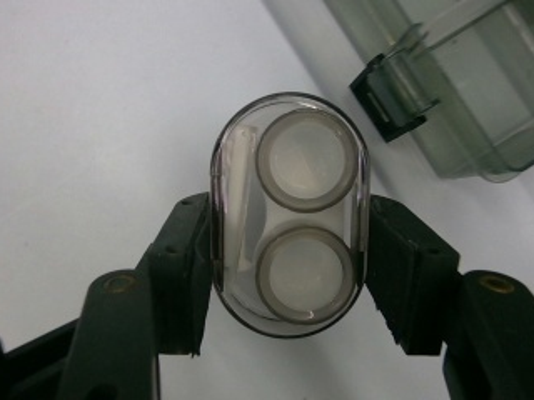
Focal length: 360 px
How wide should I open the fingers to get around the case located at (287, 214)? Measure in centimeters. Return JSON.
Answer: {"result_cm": 4}
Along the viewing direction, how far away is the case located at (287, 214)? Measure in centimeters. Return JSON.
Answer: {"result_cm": 8}
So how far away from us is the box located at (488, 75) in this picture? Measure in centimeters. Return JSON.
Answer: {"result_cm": 14}
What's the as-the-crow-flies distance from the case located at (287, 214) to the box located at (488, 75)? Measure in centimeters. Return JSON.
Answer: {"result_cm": 12}
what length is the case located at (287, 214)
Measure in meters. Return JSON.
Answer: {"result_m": 0.06}
